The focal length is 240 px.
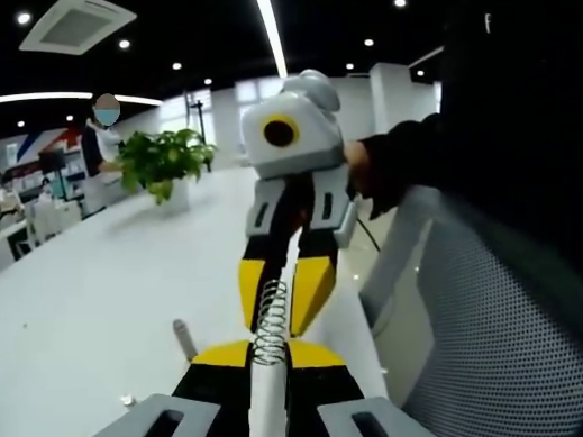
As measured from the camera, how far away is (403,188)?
10.67 inches

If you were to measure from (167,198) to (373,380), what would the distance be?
78.8 cm

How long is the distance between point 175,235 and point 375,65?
4965 millimetres

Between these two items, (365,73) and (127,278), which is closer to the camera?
(127,278)

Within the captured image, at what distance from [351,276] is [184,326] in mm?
255

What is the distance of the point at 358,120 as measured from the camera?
15.451 feet

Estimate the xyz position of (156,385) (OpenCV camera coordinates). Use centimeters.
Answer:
(-13.7, 17.4, 17.2)

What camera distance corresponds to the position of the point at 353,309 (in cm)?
28.8

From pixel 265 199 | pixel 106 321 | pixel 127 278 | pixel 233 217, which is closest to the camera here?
pixel 265 199

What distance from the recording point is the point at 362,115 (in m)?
4.673

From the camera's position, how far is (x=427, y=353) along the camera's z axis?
18.1 centimetres

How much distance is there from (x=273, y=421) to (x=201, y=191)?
1.158 metres

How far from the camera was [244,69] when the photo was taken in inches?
166.72

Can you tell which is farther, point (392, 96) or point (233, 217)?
point (392, 96)

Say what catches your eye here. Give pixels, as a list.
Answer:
- spring (271, 321)

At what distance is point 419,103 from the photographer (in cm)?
393.6

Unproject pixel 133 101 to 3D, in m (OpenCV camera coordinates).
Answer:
(-3.533, -2.753, 4.074)

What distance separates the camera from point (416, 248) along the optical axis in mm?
243
